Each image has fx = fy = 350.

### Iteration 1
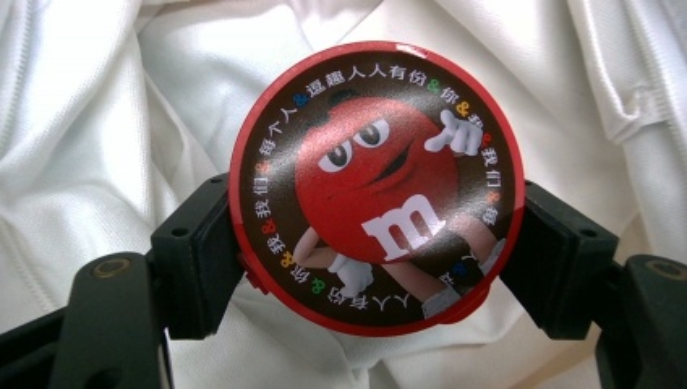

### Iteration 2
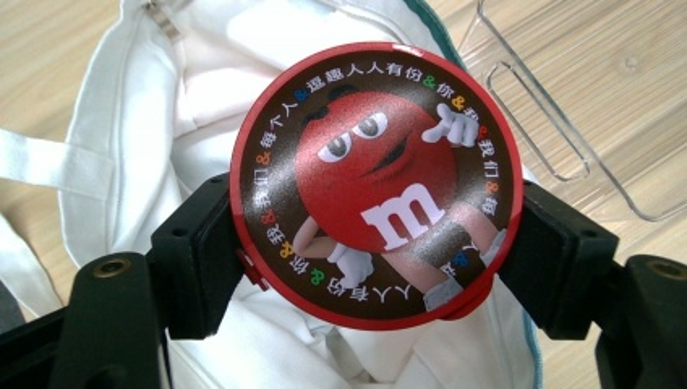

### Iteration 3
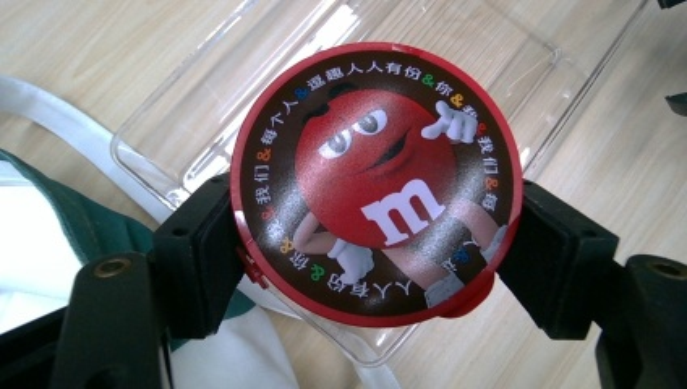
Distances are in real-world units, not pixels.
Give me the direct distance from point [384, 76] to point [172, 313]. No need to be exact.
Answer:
7 cm
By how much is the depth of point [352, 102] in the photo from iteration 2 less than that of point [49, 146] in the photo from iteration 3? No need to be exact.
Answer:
14 cm
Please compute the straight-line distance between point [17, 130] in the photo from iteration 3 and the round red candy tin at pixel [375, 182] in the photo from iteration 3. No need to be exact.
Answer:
27 cm
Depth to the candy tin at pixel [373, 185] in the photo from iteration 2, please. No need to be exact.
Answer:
8 cm
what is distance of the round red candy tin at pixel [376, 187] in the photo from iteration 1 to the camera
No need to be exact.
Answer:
8 cm
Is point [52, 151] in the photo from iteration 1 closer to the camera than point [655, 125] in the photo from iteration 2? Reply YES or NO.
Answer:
YES
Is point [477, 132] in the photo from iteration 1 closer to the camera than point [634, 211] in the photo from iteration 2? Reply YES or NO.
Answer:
YES
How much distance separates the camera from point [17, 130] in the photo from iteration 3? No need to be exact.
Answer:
23 cm
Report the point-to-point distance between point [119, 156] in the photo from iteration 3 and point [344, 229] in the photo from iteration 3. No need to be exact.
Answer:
21 cm
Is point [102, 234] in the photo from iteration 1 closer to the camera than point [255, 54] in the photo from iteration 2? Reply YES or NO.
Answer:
YES
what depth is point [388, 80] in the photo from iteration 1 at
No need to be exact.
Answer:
8 cm
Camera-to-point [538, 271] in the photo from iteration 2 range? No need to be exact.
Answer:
8 cm
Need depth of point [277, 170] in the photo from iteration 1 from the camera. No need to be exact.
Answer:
8 cm
